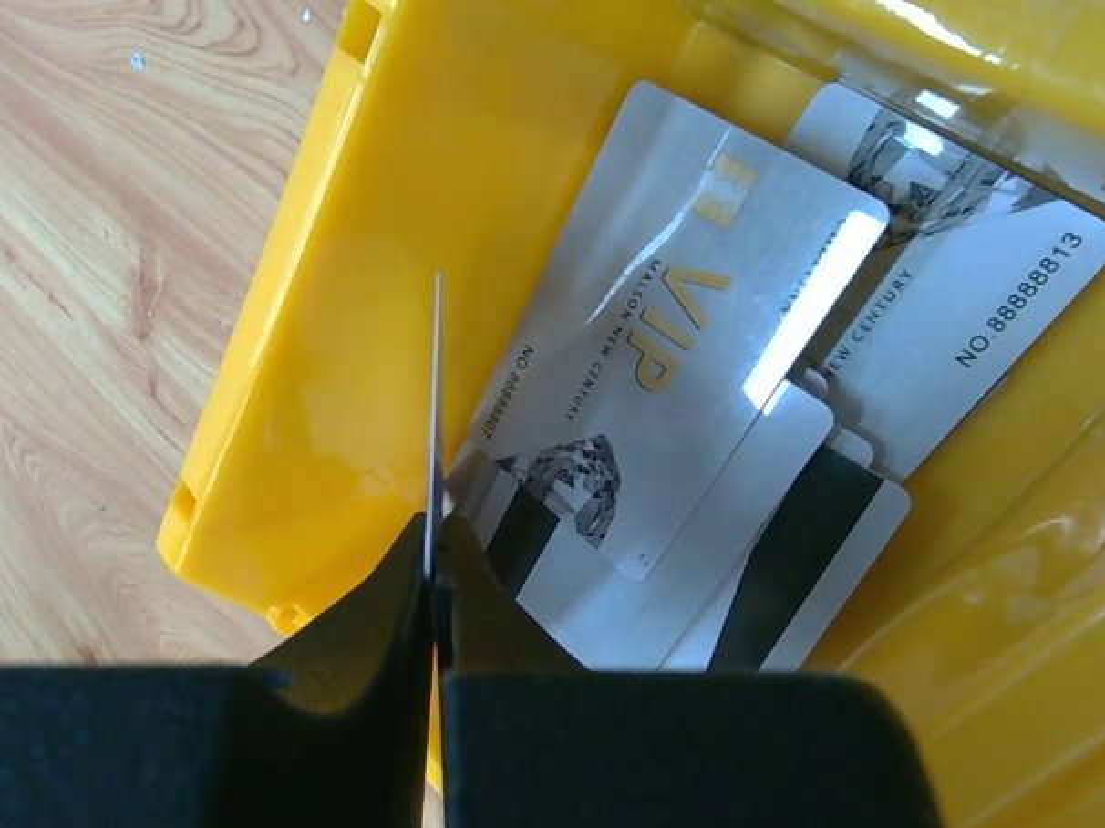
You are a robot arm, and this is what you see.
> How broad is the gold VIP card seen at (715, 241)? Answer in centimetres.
About 5 centimetres, judging by the image.
